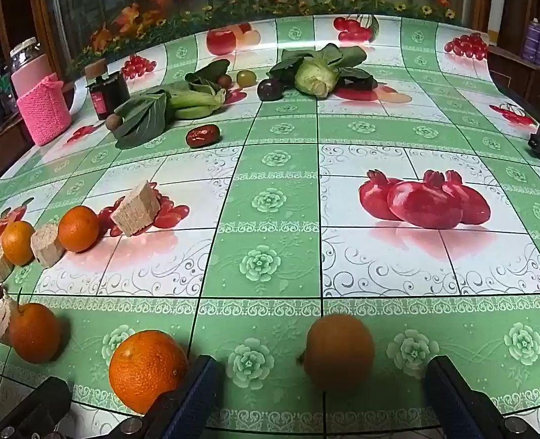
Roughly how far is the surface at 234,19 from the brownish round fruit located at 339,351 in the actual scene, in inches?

Best guess: 51.5 inches.

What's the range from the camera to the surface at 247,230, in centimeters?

Maybe 17.5 centimeters.

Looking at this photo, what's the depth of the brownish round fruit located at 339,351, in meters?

Roughly 0.093 meters from the viewpoint.

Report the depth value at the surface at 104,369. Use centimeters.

I'd say 12.1 centimeters.

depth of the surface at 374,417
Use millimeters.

91 millimeters, roughly.

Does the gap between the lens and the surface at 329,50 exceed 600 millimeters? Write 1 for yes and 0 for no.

0

